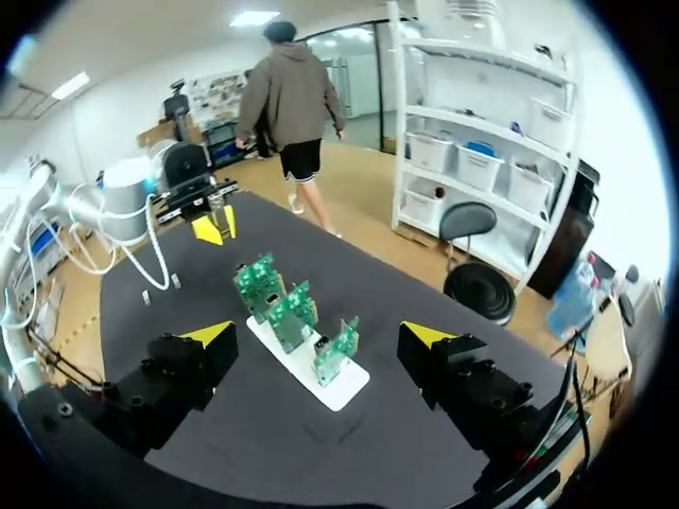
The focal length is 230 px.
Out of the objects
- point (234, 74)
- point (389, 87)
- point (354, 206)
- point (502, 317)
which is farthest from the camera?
point (234, 74)

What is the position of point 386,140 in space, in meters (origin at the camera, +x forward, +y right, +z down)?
(3.076, 0.933, -1.647)

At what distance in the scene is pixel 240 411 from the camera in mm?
252

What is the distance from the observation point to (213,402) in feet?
0.852

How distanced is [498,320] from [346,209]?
163.0cm

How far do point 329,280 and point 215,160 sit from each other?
365.8 centimetres

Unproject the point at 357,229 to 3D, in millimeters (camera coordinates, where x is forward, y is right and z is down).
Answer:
(1782, 249, -145)

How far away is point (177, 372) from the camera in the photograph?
0.159 ft

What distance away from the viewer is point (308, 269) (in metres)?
0.477

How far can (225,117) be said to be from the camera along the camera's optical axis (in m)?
3.289

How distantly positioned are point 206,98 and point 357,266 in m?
4.139

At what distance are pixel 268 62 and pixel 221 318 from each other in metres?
1.210

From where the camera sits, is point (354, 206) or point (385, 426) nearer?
point (385, 426)

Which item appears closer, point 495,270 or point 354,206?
point 495,270

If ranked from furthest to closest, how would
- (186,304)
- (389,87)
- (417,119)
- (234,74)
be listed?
1. (234,74)
2. (389,87)
3. (417,119)
4. (186,304)

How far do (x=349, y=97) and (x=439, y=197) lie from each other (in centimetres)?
280.1

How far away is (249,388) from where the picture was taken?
0.284 metres

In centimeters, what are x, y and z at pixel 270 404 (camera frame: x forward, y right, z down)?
(26.4, -8.2, 23.2)

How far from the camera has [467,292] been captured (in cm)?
65.6

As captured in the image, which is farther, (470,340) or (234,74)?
(234,74)

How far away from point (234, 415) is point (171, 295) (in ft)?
1.088

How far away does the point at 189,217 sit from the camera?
26.6 centimetres

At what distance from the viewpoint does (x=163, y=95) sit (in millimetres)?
2122
